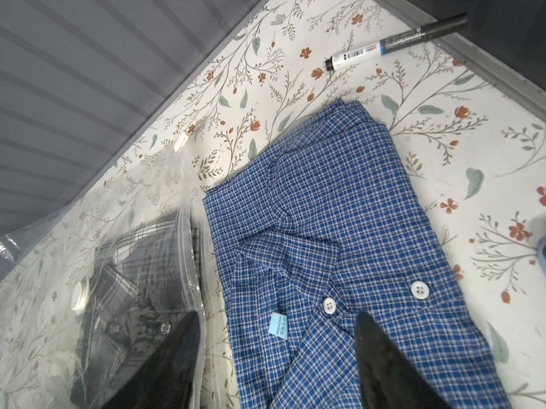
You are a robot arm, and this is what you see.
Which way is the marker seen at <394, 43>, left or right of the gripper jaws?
right
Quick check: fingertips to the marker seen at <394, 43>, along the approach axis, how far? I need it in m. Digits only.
0.264
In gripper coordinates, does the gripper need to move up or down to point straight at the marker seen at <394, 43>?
up
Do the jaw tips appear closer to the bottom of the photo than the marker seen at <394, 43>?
yes
